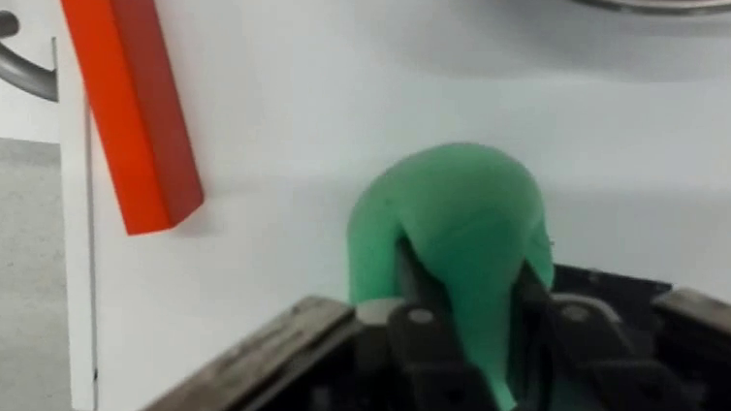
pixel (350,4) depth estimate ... 201 mm
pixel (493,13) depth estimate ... 197 mm
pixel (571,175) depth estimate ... 205 mm
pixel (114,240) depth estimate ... 229 mm
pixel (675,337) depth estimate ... 122 mm
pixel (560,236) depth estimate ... 210 mm
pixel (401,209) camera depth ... 165 mm
